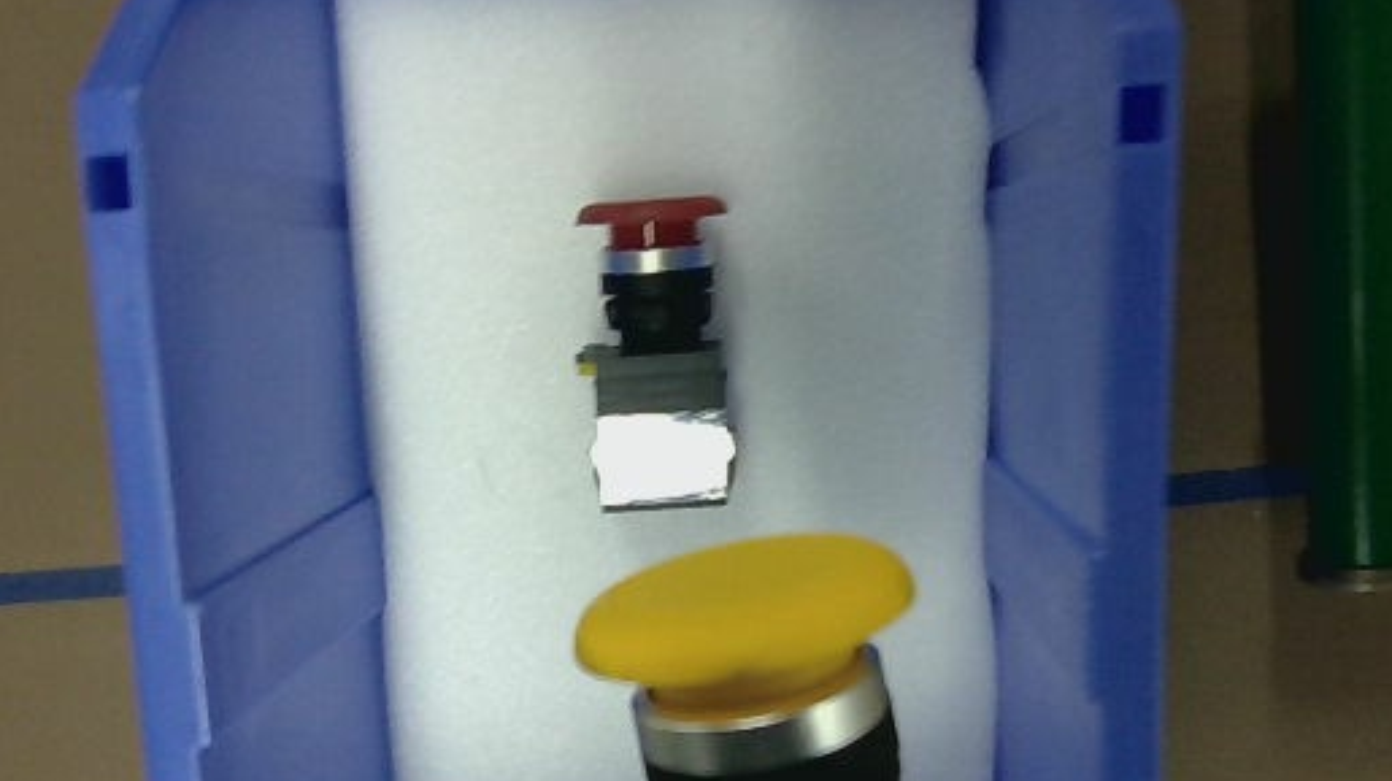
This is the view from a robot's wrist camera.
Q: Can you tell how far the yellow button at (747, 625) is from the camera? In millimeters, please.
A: approximately 150 millimeters
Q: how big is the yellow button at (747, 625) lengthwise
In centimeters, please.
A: approximately 4.2 centimeters
